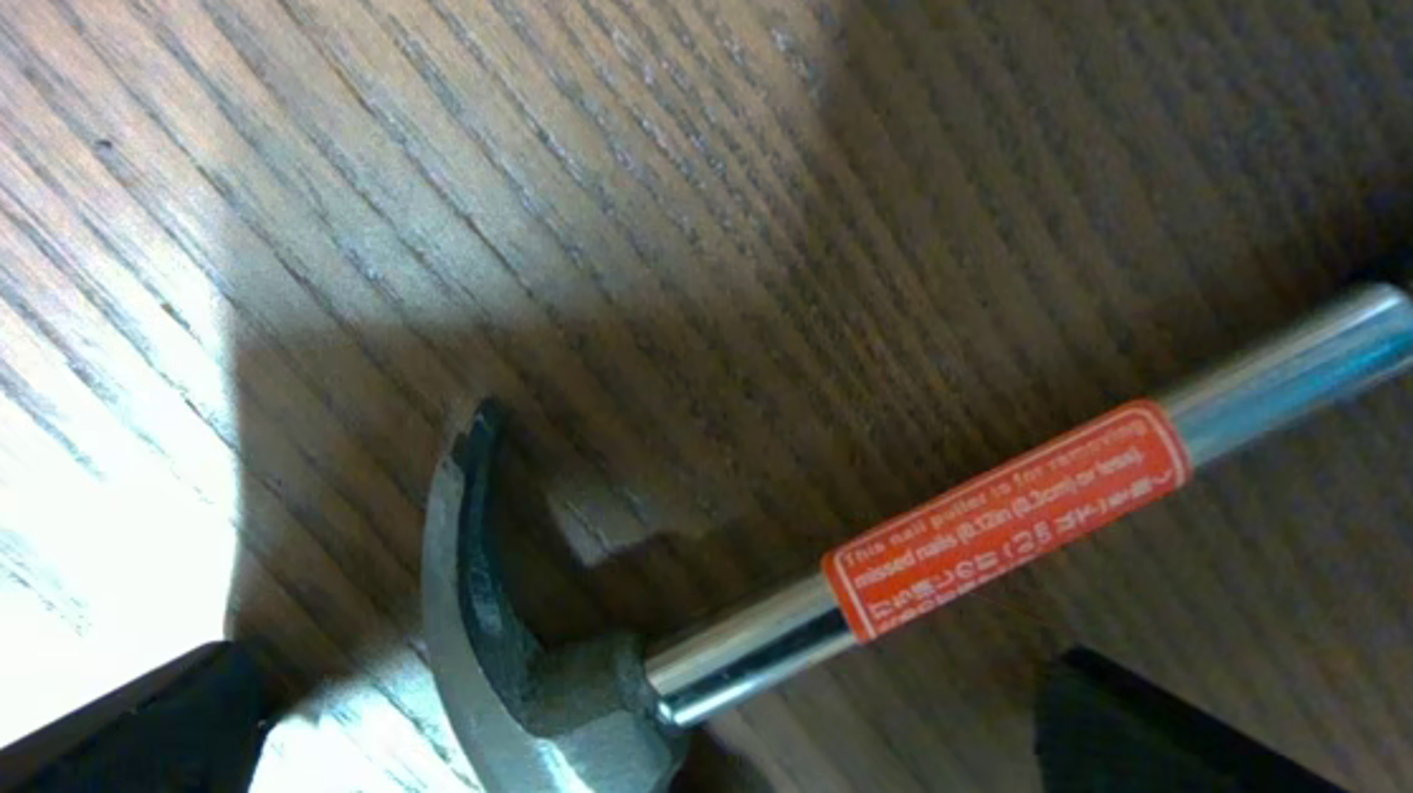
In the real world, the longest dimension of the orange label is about 35 millimetres.
